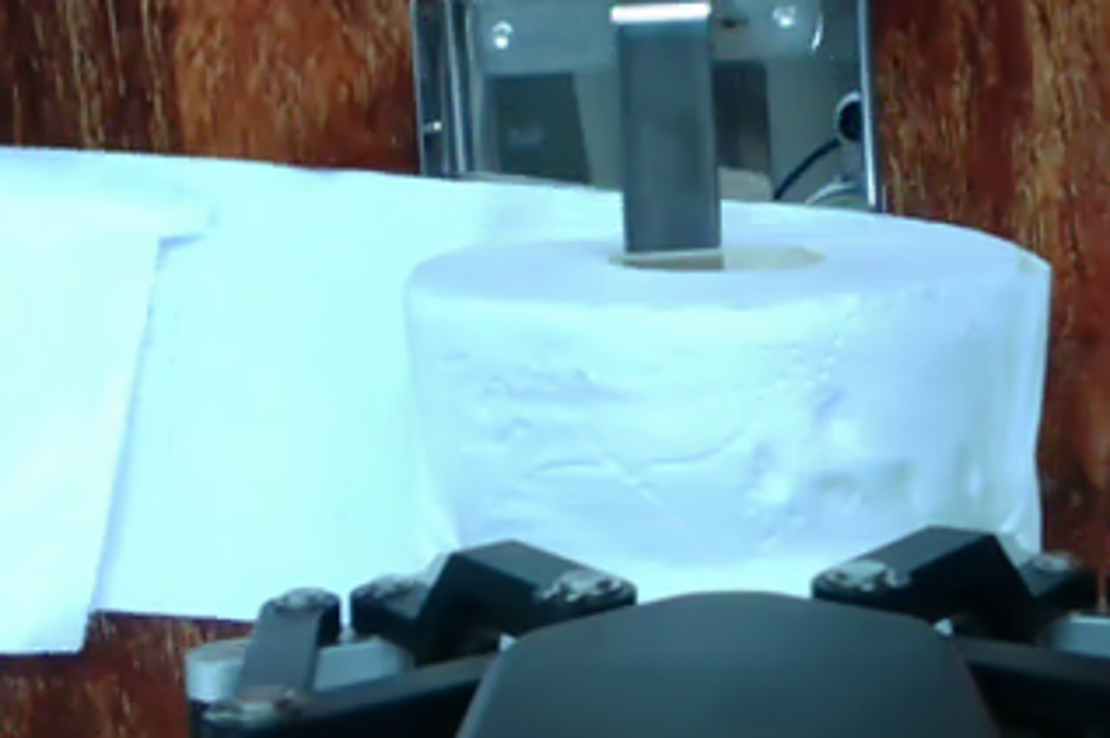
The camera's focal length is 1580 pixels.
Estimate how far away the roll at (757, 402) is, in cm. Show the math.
Real size ~ 9.3 cm
Opposite edges: (420, 411), (1039, 395)
Size in pixels = sqrt((1039 - 420)**2 + (411 - 395)**2) = 619 px
Distance = focal length * real size / size in pixels = 1580 * 9.3 / 619 = 23.7 cm
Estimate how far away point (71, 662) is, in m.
0.37
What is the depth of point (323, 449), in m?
0.36
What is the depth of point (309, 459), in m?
0.36
